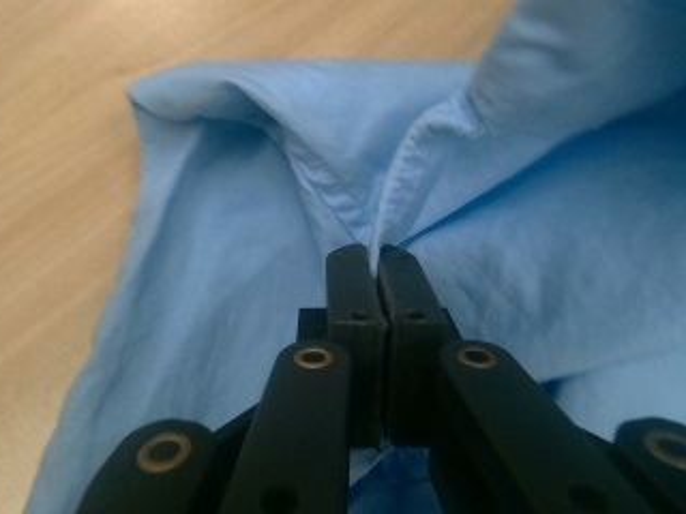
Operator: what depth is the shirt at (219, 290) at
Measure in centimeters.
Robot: 10.1
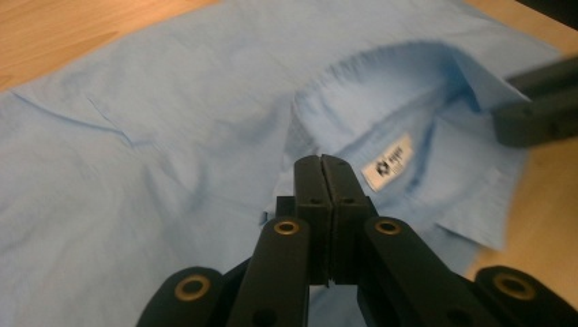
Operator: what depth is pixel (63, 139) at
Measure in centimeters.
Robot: 17.0
